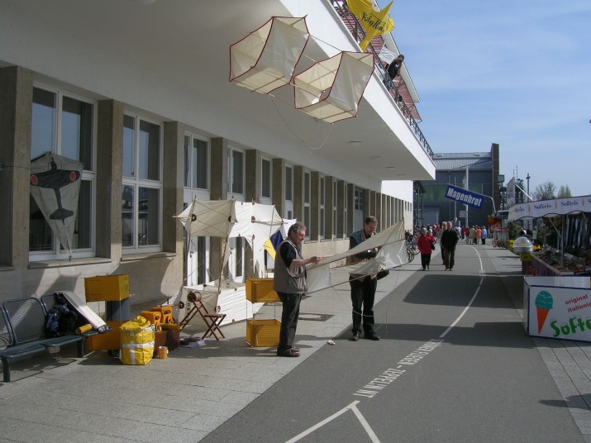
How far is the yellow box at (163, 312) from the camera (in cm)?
791.8
